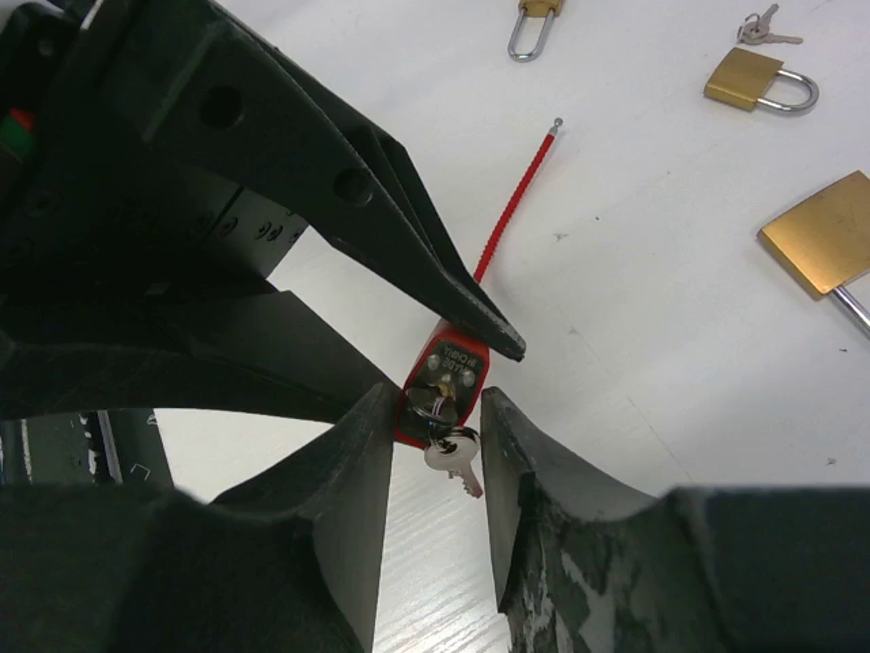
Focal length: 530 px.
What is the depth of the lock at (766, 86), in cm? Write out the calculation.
Physical size ≈ 5.9 cm
Edge pixels: (715, 69), (814, 102)
Apparent size = √((814 − 715)² + (102 − 69)²) = 104 px
Distance from the camera = focal length × physical size / apparent size = 530 × 5.9 / 104 = 30.1 cm
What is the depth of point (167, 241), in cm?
11.8
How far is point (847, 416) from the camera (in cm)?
24.0
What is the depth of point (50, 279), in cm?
9.8
